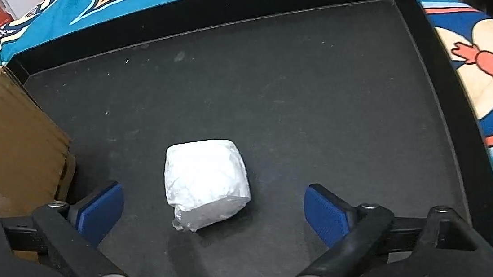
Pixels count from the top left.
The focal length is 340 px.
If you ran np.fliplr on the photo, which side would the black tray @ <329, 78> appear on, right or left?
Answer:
left
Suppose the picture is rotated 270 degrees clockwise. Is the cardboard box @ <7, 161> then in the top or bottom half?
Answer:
bottom
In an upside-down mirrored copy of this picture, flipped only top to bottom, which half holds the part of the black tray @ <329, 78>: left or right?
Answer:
right
